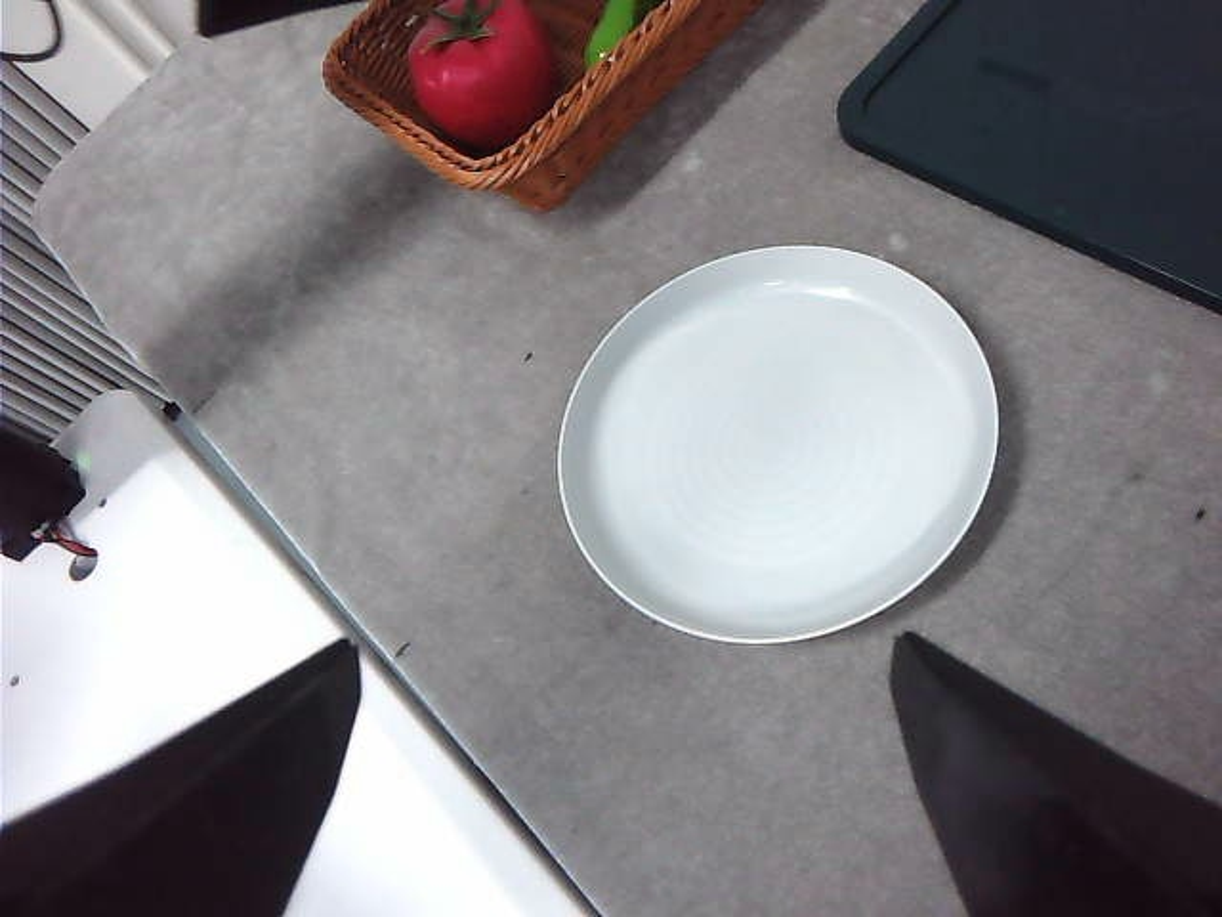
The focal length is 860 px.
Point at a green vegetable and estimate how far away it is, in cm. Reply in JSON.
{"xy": [604, 33], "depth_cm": 46.5}
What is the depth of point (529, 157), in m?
0.420
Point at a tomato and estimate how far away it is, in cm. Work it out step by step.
Location: (482, 62)
Edges: (411, 75), (556, 75)
Span in pixels = 556 − 411 = 145 px
Real span ≈ 7.7 cm
Distance = focal length × real span ÷ span in pixels = 860 × 7.7 ÷ 145 = 45.7 cm
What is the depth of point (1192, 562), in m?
0.306
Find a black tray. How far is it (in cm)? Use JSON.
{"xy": [1066, 115], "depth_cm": 39.4}
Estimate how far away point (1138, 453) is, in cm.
32.7
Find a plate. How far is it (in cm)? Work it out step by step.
Location: (778, 430)
Edges: (557, 464), (997, 424)
Span in pixels = √((997 − 557)² + (464 − 424)²) = 442 px
Real span ≈ 18.5 cm
Distance = focal length × real span ÷ span in pixels = 860 × 18.5 ÷ 442 = 36.0 cm
